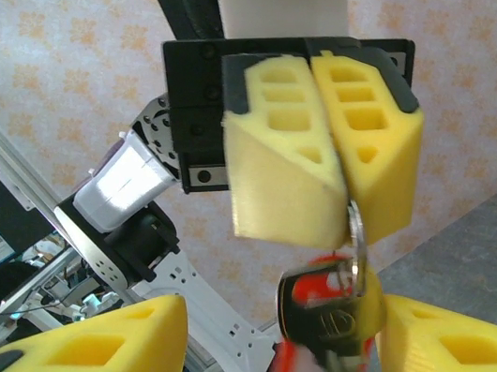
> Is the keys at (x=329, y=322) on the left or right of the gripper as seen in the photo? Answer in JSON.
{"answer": "right"}
